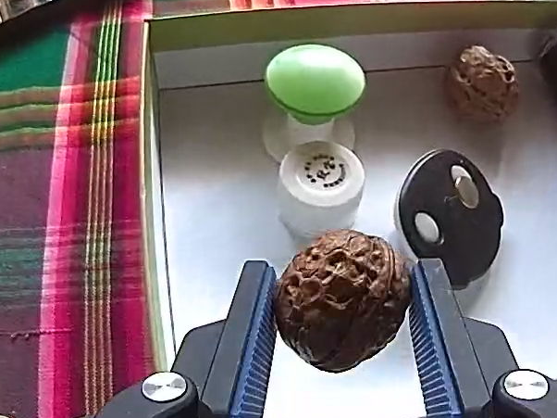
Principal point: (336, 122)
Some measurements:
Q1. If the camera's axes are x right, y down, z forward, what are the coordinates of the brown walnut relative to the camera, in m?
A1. (0.000, 0.034, 0.105)

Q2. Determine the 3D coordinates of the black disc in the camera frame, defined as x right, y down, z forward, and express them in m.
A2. (0.033, 0.025, 0.167)

